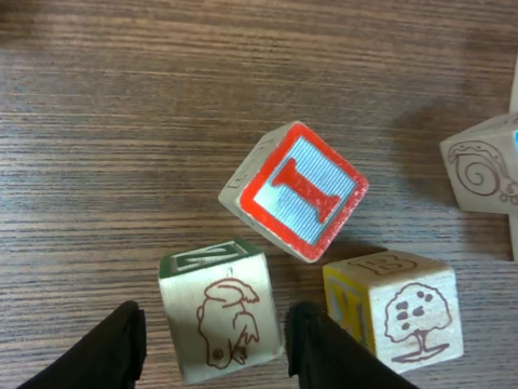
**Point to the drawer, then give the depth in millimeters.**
not in this picture

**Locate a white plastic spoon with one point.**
not in view

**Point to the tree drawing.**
[400, 308]

